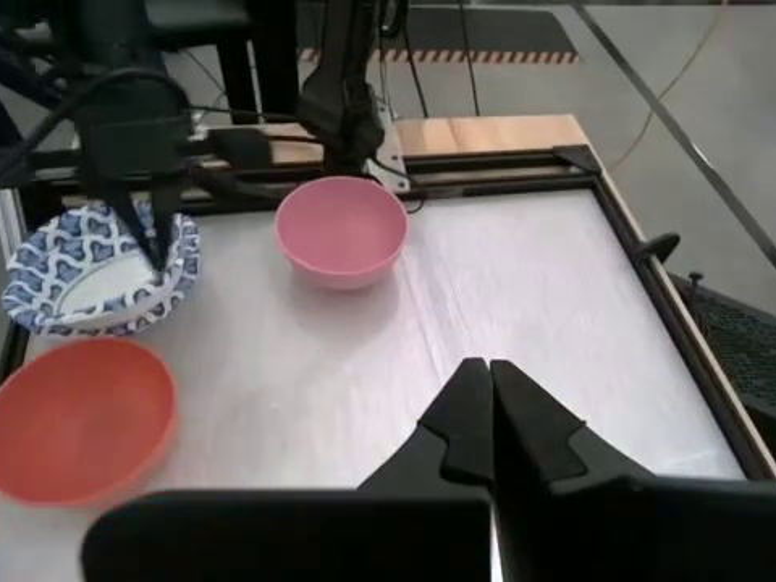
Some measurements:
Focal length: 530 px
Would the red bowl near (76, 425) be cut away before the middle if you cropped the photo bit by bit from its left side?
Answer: Yes
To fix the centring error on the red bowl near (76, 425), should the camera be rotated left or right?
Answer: Left
